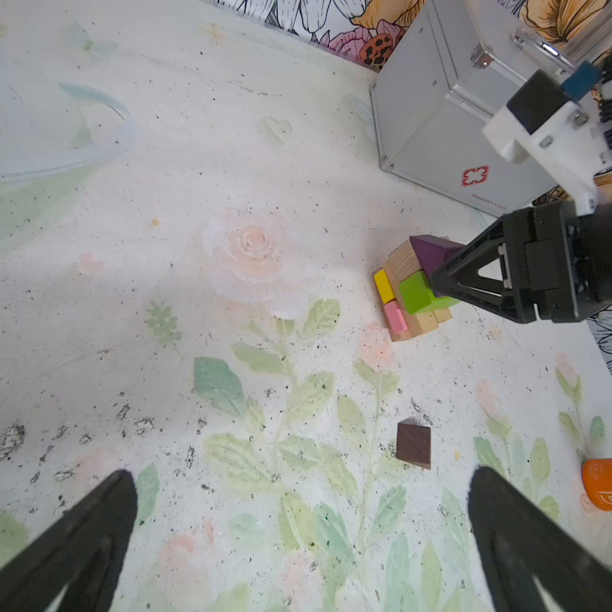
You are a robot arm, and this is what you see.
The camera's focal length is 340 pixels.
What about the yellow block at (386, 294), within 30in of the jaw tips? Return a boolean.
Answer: True
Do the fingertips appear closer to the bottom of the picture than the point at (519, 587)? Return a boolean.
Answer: False
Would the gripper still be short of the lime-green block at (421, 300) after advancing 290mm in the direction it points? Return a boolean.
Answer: False
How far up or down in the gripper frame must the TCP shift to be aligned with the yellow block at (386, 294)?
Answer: Down 2.7in
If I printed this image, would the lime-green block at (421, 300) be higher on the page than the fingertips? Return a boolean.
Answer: True
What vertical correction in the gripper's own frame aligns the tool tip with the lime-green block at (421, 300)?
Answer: Down 2.1in
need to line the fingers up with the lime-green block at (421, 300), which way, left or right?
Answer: right
